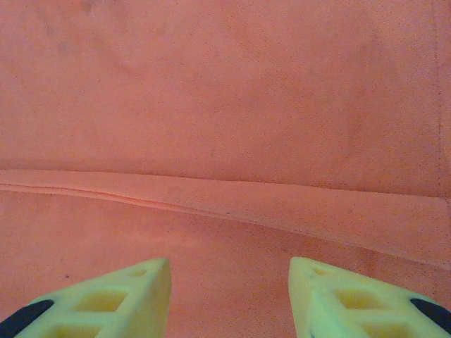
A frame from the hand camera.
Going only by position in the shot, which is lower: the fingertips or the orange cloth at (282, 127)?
the fingertips

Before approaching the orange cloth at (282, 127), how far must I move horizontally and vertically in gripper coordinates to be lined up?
0.030 meters to the right, 0.025 meters up

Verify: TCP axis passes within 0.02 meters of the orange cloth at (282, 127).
no

